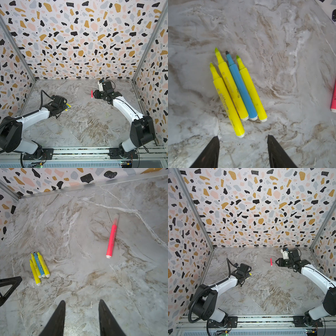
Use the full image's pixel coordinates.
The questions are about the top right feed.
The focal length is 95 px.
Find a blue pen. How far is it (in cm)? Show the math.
Location: (242, 90)
Edges: (227, 51), (255, 120)
Size in the image = √((255 - 227)² + (120 - 51)²) = 74 px
Real size ≈ 12.2 cm
Depth = focal length · real size / size in the image = 95 · 12.2 / 74 = 15.7 cm
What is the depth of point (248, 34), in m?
0.19
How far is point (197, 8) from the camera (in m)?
0.16
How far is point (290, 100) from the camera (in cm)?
21.7
